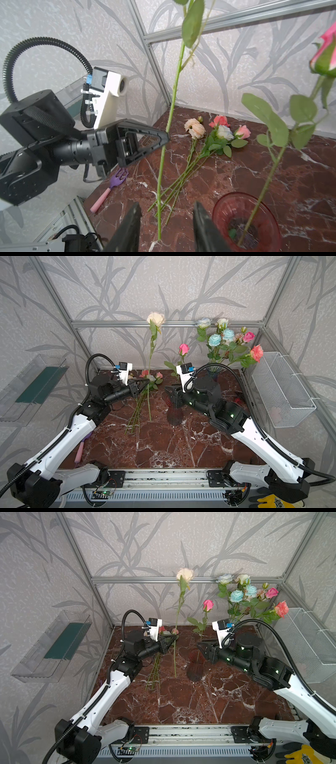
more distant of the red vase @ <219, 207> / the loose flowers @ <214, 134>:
The loose flowers.
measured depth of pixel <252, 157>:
53 cm.
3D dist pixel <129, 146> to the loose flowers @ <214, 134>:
46 cm.
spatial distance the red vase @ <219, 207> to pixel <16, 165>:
34 cm.
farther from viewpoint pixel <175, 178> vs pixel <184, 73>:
Pixel <184, 73>.
